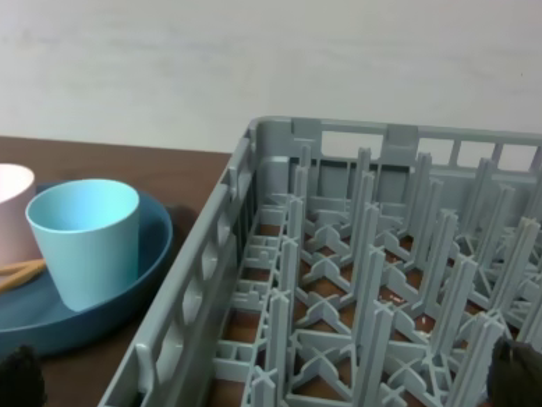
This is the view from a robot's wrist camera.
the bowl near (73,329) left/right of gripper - left
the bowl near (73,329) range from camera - 28.4 centimeters
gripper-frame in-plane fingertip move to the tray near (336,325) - 5.6 centimeters to the right; 13.4 centimeters down
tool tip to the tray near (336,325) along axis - 19.1 centimeters
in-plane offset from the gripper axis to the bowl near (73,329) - 11.6 centimeters to the left; 11.1 centimeters down
